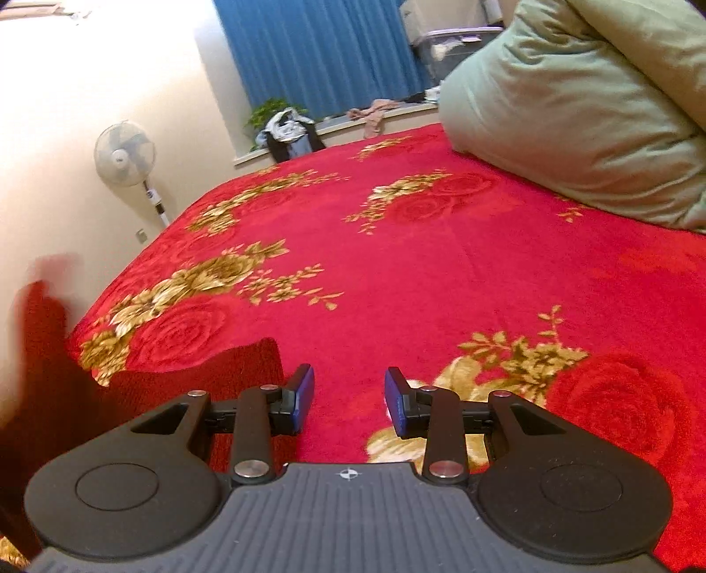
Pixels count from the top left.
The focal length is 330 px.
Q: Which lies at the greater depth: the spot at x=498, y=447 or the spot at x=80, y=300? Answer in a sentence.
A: Of the two, the spot at x=498, y=447 and the spot at x=80, y=300, the farther is the spot at x=80, y=300.
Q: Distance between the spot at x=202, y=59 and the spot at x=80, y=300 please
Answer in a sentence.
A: As the crow flies, the spot at x=202, y=59 to the spot at x=80, y=300 is 1.59 metres.
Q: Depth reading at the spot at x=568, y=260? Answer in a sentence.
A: Relative to the camera, the spot at x=568, y=260 sits at a depth of 0.36 metres.
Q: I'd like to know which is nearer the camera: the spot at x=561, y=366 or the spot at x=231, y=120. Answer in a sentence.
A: Of the spot at x=231, y=120 and the spot at x=561, y=366, the one nearer the lens is the spot at x=561, y=366.
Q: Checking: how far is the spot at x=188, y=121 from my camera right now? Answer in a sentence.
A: The range from the camera to the spot at x=188, y=121 is 1.69 metres.
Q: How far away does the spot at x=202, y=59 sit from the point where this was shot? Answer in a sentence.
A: From the lens, the spot at x=202, y=59 is about 1.51 metres away.
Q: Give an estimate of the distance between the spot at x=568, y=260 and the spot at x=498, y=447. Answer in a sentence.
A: The estimated distance from the spot at x=498, y=447 to the spot at x=568, y=260 is 0.39 metres.
